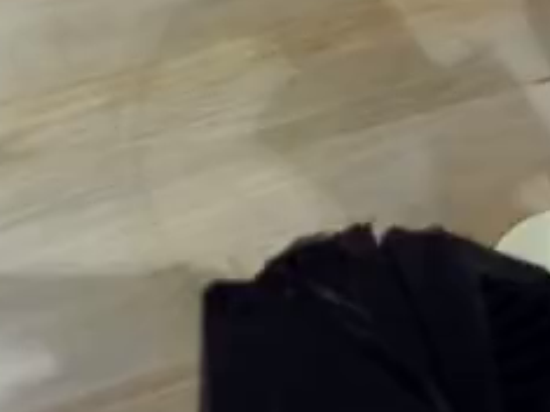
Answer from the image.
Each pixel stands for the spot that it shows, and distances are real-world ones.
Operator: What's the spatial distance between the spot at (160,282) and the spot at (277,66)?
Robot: approx. 5.4 inches
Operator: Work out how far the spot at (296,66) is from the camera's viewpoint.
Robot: approx. 19.0 inches
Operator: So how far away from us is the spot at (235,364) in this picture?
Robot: approx. 6.0 inches
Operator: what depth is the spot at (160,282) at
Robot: approx. 17.3 inches
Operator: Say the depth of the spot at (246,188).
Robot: approx. 18.2 inches
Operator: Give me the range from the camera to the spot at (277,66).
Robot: approx. 18.9 inches
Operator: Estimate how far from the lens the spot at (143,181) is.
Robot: approx. 17.6 inches
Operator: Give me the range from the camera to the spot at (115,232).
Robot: approx. 17.3 inches
